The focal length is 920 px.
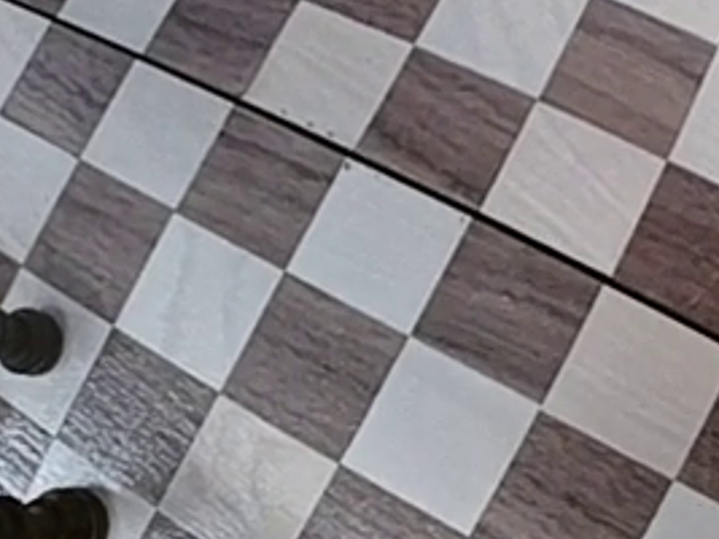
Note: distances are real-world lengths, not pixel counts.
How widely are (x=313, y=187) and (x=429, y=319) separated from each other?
3.9cm

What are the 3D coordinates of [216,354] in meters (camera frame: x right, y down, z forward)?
(-0.031, 0.018, 0.196)

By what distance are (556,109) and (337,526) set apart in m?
0.10

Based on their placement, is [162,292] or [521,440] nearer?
[521,440]

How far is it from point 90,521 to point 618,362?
117mm

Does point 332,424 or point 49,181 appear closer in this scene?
point 332,424

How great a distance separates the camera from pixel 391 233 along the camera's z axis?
7.59 inches

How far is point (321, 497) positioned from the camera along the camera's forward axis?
185 millimetres

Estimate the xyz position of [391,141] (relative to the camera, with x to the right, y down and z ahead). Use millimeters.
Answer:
(7, -28, 197)

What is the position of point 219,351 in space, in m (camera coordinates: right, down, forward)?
(-0.030, 0.018, 0.196)

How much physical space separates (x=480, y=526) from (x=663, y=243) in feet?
0.22

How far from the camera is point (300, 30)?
208 millimetres

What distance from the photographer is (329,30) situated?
0.21m

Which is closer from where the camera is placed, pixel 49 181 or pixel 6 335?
pixel 6 335

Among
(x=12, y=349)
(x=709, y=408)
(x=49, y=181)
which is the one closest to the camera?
(x=709, y=408)

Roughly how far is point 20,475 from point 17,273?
49 millimetres

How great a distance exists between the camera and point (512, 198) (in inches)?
7.42

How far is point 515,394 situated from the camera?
18.0 centimetres

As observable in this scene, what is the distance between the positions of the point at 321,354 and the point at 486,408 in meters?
0.04

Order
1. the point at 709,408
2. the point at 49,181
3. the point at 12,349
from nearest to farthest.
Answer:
the point at 709,408 → the point at 12,349 → the point at 49,181

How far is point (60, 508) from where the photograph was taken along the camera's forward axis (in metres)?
0.18

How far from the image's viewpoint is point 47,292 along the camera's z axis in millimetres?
209

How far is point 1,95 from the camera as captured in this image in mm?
224
